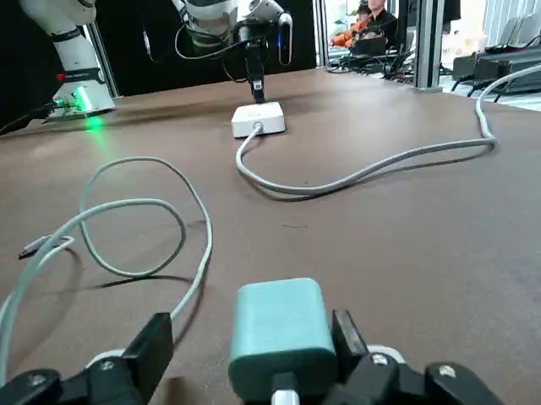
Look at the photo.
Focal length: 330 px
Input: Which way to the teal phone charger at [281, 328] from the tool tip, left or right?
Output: right
